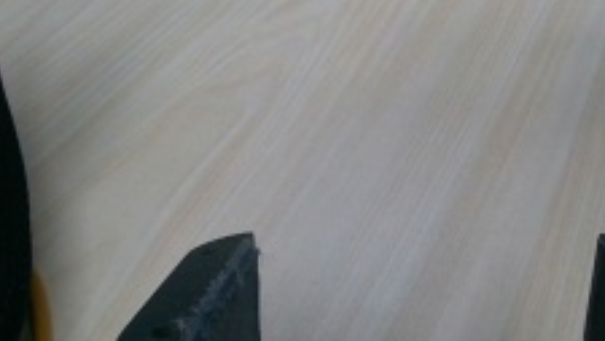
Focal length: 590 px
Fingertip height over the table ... 5.7 cm
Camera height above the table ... 15.2 cm
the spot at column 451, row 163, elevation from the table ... 0.0 cm
